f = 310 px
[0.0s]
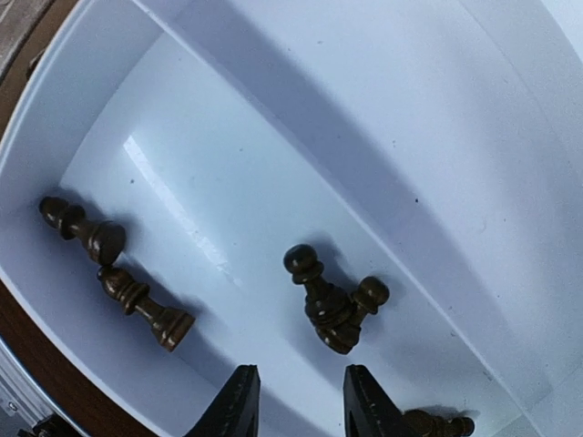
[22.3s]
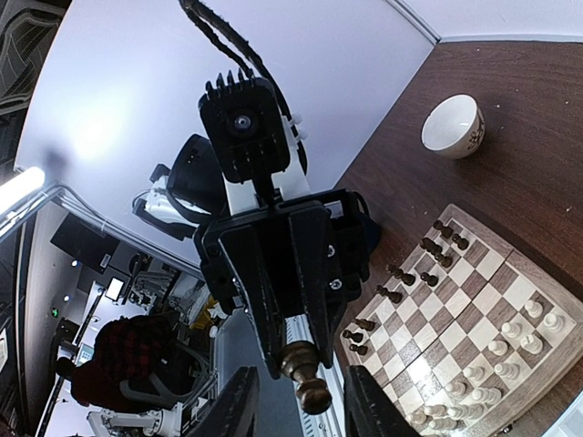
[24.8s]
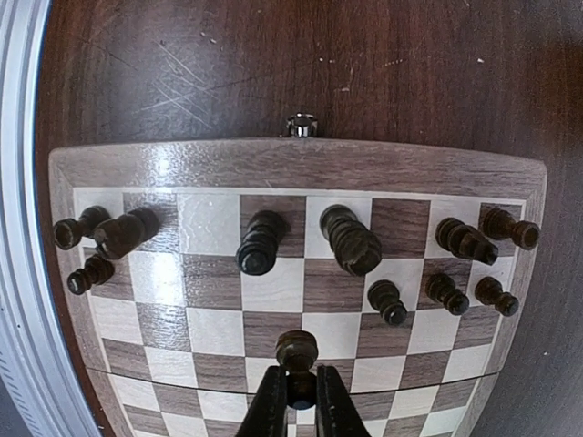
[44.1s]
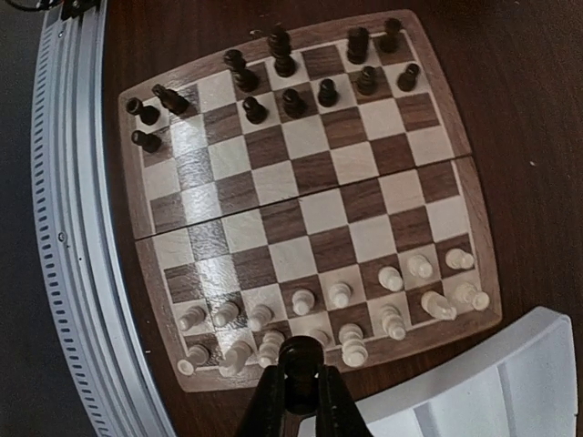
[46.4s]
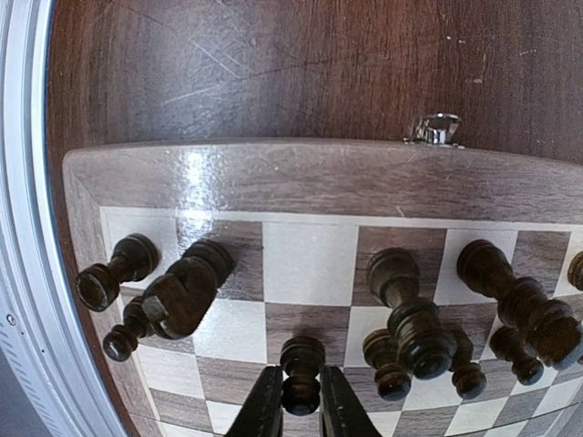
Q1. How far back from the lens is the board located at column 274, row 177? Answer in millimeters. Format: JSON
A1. {"estimate_mm": 94}

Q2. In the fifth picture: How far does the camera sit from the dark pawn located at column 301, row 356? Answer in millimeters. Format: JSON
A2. {"estimate_mm": 95}

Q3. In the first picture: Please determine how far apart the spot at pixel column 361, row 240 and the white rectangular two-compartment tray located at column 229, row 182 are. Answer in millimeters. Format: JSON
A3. {"estimate_mm": 48}

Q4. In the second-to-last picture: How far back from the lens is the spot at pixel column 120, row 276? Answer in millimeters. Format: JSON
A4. {"estimate_mm": 268}

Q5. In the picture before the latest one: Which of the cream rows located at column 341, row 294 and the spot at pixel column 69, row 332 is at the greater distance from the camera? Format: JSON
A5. {"estimate": "spot at pixel column 69, row 332"}

